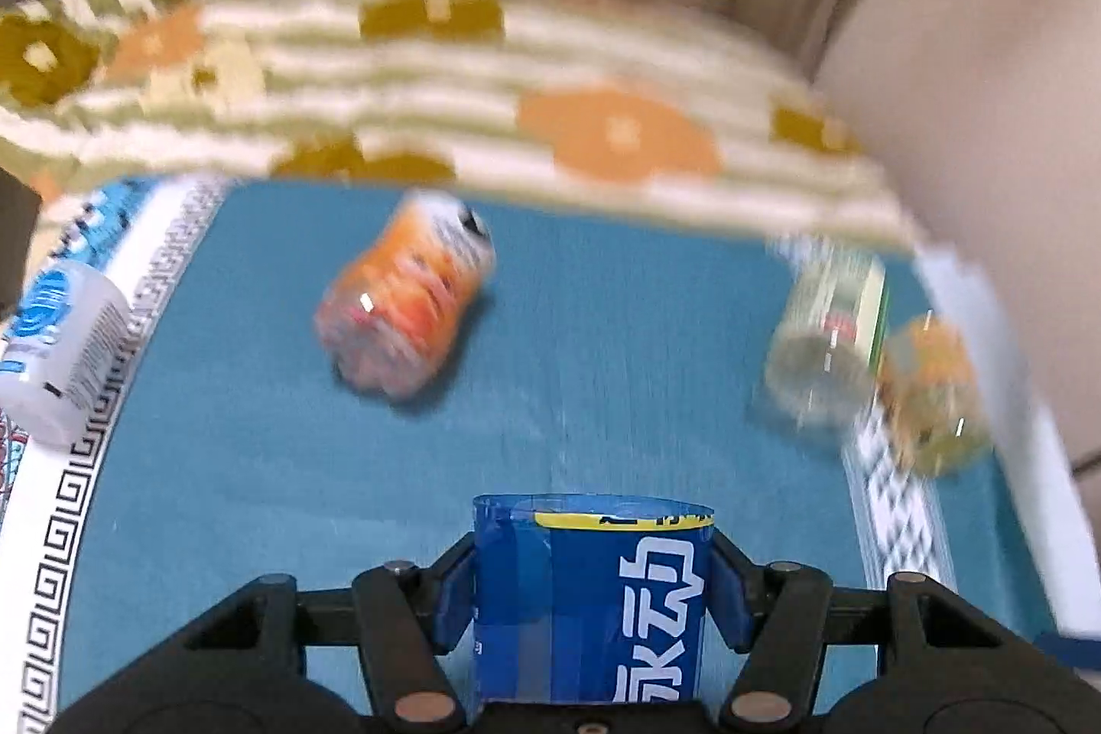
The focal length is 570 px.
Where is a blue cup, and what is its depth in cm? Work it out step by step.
Position in the image: (593, 595)
Endpoints: (475, 598), (708, 600)
Size in pixels = √((708 - 475)² + (600 - 598)²) = 233 px
Real size ≈ 5.1 cm
Depth = focal length · real size / size in pixels = 570 · 5.1 / 233 = 12.5 cm
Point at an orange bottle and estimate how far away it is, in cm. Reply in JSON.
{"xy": [409, 296], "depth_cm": 22.3}
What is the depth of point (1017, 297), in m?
0.662
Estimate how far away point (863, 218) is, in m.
0.699
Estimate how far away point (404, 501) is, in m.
0.242
